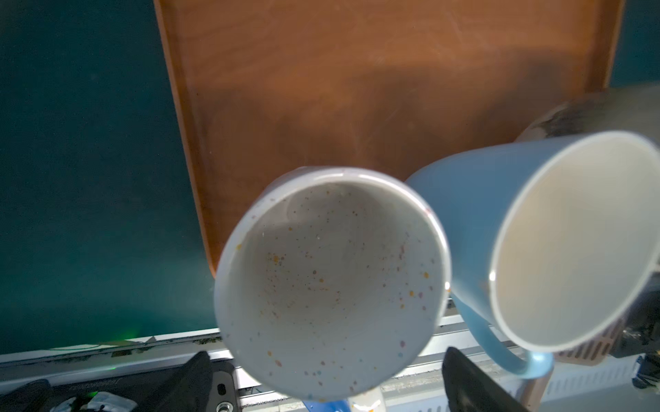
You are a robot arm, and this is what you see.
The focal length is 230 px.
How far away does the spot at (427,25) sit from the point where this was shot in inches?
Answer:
The depth is 6.0 inches.
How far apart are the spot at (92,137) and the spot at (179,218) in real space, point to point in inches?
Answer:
It comes to 2.5 inches.
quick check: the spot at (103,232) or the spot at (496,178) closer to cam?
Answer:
That would be the spot at (496,178).
